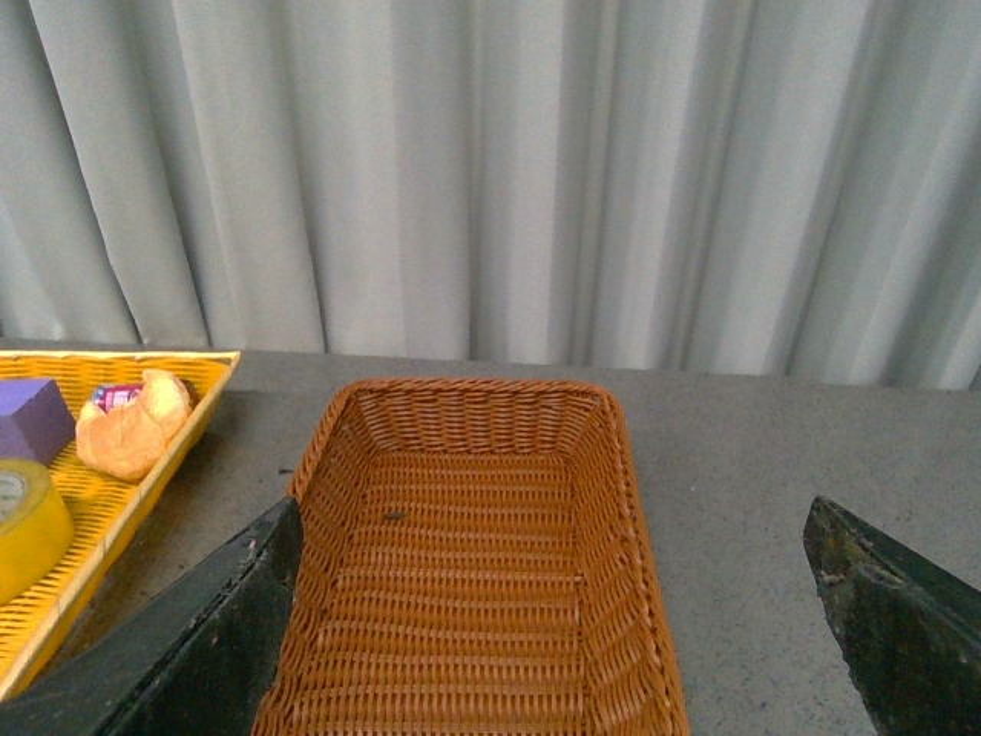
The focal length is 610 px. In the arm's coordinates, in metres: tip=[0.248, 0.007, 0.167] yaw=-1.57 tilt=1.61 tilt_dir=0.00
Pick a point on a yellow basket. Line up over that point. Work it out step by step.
Yellow basket: pixel (80, 574)
Spot straight below the gripper: below the picture
Gap right in the picture ≈ -0.267 m
Gap up in the picture ≈ 0.196 m
Picture right, in the arm's axes = (cos(yaw), sin(yaw)) = (cos(-1.57), sin(-1.57)) = (0.001, -1.000)
Picture up, in the arm's axes = (-sin(yaw), cos(yaw)) = (1.000, 0.001)
Move = gap right * picture right + gap up * picture up = -0.267 * (0.001, -1.000) + 0.196 * (1.000, 0.001) = (0.196, 0.267) m
New position = tip + move = (0.248, 0.007) + (0.196, 0.267) = (0.444, 0.274) m
Distance to move = sqrt(0.196^2 + 0.267^2) = 0.331 m
Lined up already (within 0.02 m)? 0.331 >= 0.02, so no
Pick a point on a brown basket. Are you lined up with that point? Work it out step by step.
Brown basket: pixel (479, 594)
Spot straight below the gripper: below the picture
Gap right in the picture ≈ -0.021 m
Gap up in the picture ≈ 0.217 m
Picture right, in the arm's axes = (cos(yaw), sin(yaw)) = (cos(-1.57), sin(-1.57)) = (0.001, -1.000)
Picture up, in the arm's axes = (-sin(yaw), cos(yaw)) = (1.000, 0.001)
Move = gap right * picture right + gap up * picture up = -0.021 * (0.001, -1.000) + 0.217 * (1.000, 0.001) = (0.217, 0.021) m
New position = tip + move = (0.248, 0.007) + (0.217, 0.021) = (0.465, 0.028) m
Distance to move = sqrt(0.217^2 + 0.021^2) = 0.218 m
Lined up (within 0.02 m)? 0.218 >= 0.02, so no
